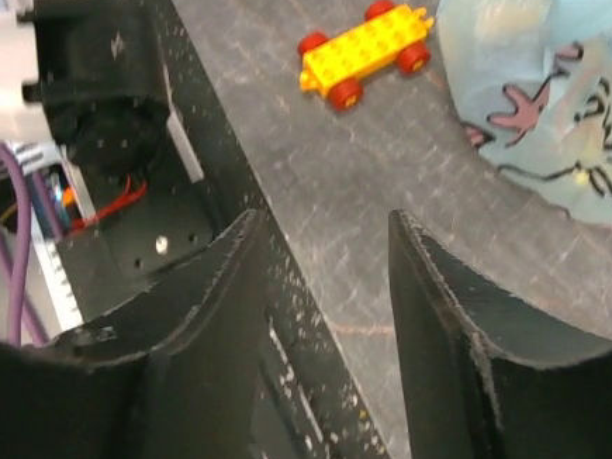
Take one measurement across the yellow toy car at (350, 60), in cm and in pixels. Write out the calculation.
True size: about 12.0 cm
Edges: (299, 86), (433, 19)
Size in pixels = sqrt((433 - 299)^2 + (86 - 19)^2) = 150 px
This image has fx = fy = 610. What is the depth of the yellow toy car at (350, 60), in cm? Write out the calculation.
Depth = focal length * true size / size in pixels = 610 * 12.0 / 150 = 48.8 cm
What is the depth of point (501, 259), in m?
0.446
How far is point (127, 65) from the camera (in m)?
0.333
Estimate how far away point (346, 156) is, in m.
0.468
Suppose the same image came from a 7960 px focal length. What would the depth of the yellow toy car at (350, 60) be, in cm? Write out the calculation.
Depth = focal length * true size / size in pixels = 7960 * 12.0 / 150 = 636.8 cm
